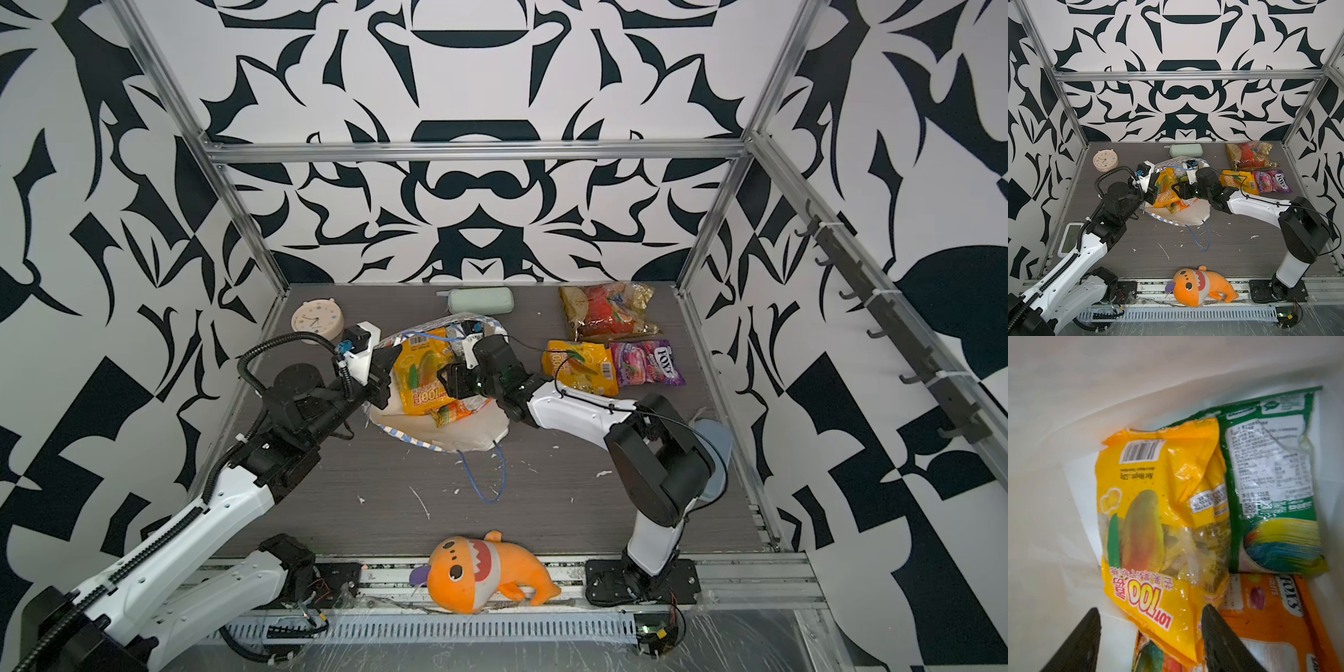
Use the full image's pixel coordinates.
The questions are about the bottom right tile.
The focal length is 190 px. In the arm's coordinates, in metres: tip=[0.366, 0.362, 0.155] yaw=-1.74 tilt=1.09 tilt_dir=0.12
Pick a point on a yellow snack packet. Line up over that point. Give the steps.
Yellow snack packet: at (1156, 510)
Where the gripper would land: (1186, 617)
Offset right in the picture: about -0.004 m
Offset up in the picture: about 0.064 m
Picture right, in the arm's axes = (cos(yaw), sin(yaw)) = (cos(-1.74), sin(-1.74)) = (-0.168, -0.986)
Picture up, in the arm's axes = (-sin(yaw), cos(yaw)) = (0.986, -0.168)
Move = offset right * picture right + offset up * picture up = -0.004 * (-0.168, -0.986) + 0.064 * (0.986, -0.168) = (0.064, -0.007) m
Target = tip + move = (0.366, 0.362) + (0.064, -0.007) = (0.430, 0.355) m
Length of the move = sqrt(0.064^2 + (-0.007)^2) = 0.064 m
Already lined up (within 0.02 m)? 0.064 >= 0.02, so no
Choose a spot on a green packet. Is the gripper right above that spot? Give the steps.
Green packet: at (1272, 482)
Where the gripper would land: (1186, 617)
Offset right in the picture: about 0.080 m
Offset up in the picture: about 0.080 m
Picture right, in the arm's axes = (cos(yaw), sin(yaw)) = (cos(-1.74), sin(-1.74)) = (-0.168, -0.986)
Picture up, in the arm's axes = (-sin(yaw), cos(yaw)) = (0.986, -0.168)
Move = offset right * picture right + offset up * picture up = 0.080 * (-0.168, -0.986) + 0.080 * (0.986, -0.168) = (0.065, -0.092) m
Target = tip + move = (0.366, 0.362) + (0.065, -0.092) = (0.431, 0.270) m
Length of the move = sqrt(0.065^2 + (-0.092)^2) = 0.113 m
Lined up (within 0.02 m)? 0.113 >= 0.02, so no
